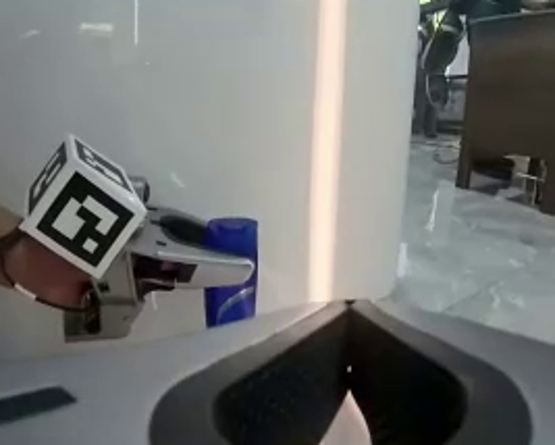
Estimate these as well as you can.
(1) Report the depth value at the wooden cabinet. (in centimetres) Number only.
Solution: 83.7
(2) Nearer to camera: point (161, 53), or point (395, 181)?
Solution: point (161, 53)
